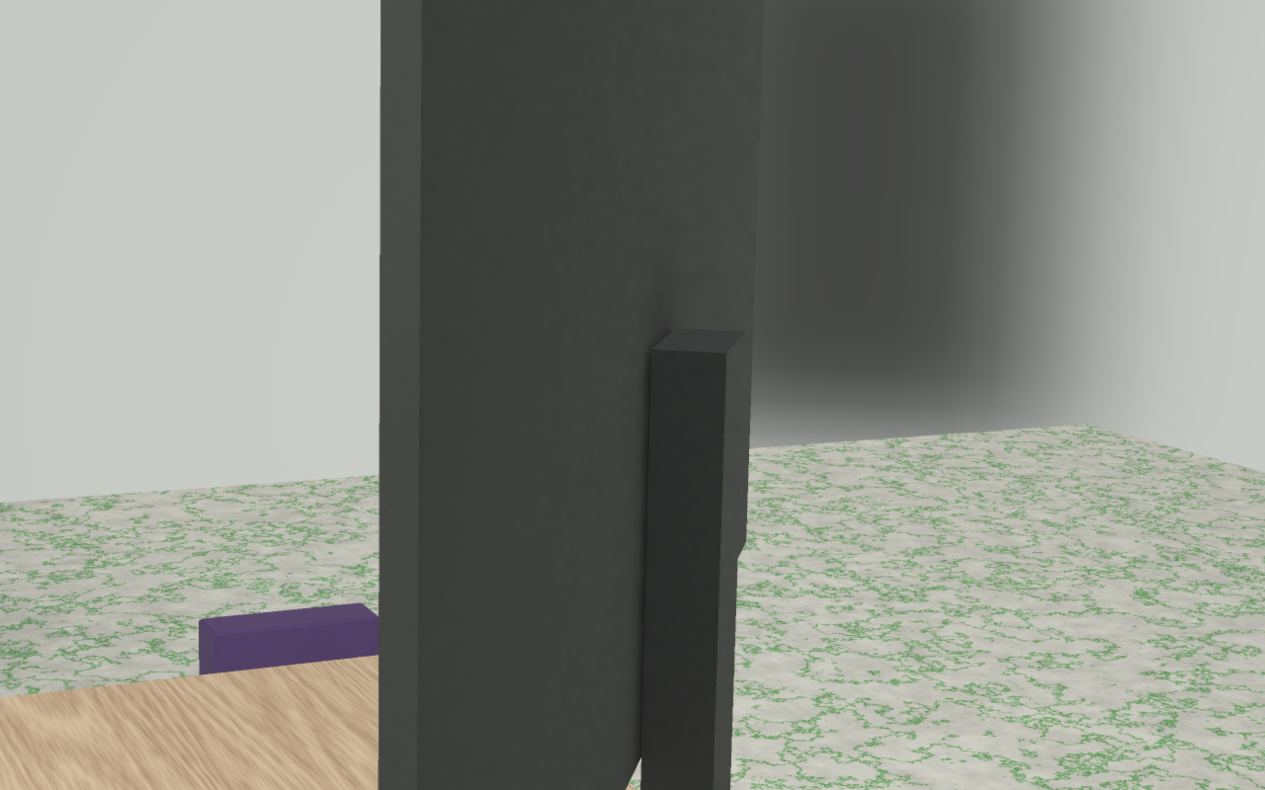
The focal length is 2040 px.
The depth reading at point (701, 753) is 69 centimeters.
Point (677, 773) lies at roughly 70 centimeters from the camera.
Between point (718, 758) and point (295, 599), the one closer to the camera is point (718, 758).
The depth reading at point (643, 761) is 70 centimeters.
